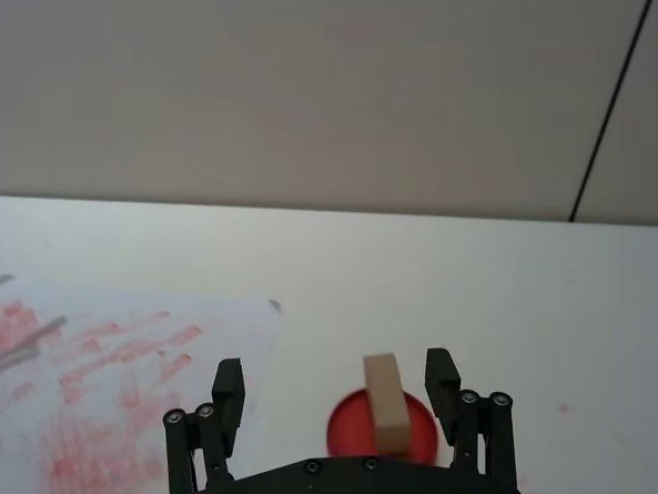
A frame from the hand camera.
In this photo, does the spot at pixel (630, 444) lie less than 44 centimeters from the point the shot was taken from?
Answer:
yep
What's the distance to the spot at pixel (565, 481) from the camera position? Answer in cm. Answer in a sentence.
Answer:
In camera coordinates, the spot at pixel (565, 481) has a depth of 23.4 centimeters.
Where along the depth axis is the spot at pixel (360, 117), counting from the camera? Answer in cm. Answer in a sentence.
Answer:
Along the camera's viewing axis, the spot at pixel (360, 117) is 41.1 centimeters out.
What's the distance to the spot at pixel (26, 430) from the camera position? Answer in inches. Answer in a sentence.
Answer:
Relative to the camera, the spot at pixel (26, 430) sits at a depth of 9.9 inches.
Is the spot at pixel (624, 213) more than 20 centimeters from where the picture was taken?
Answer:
yep
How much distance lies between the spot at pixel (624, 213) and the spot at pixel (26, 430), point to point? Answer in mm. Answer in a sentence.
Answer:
Measured in 3D, the distance from the spot at pixel (624, 213) to the spot at pixel (26, 430) is 536 millimeters.
